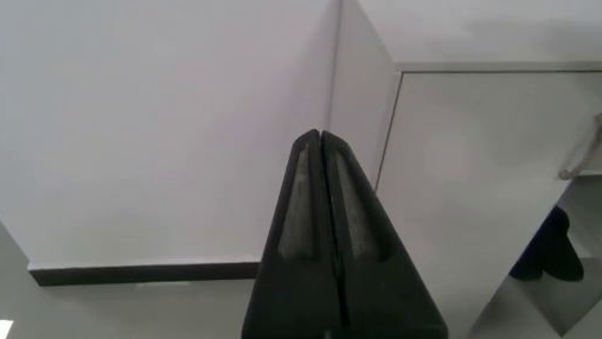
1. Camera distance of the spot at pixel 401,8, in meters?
Roughly 0.459 meters
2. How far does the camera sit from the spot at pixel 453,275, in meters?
Roughly 0.606 meters
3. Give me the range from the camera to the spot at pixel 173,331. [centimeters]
Roughly 87.8 centimeters
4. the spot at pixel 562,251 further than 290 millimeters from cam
Yes
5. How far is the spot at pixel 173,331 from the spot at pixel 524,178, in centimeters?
Roughly 78.1 centimeters
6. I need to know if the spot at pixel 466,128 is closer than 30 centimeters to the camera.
No
